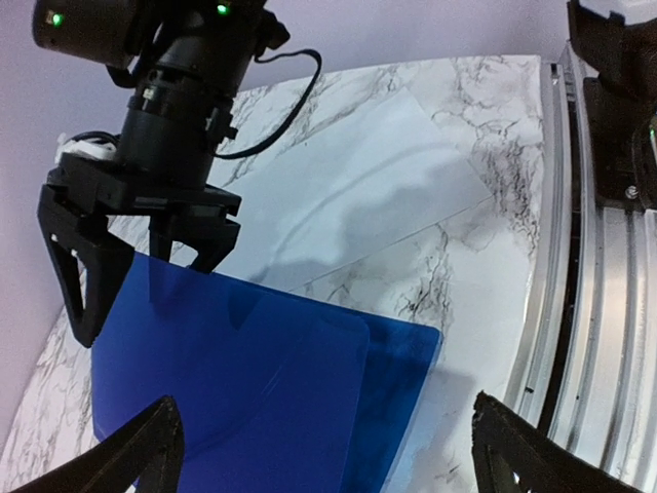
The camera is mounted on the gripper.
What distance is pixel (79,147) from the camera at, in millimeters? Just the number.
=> 154
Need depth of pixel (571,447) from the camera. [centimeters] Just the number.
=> 16.0
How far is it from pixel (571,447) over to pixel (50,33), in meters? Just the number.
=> 0.382
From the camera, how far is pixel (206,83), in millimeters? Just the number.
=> 155
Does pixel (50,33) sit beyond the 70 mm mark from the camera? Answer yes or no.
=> Yes.
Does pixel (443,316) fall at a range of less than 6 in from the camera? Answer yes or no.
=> No.
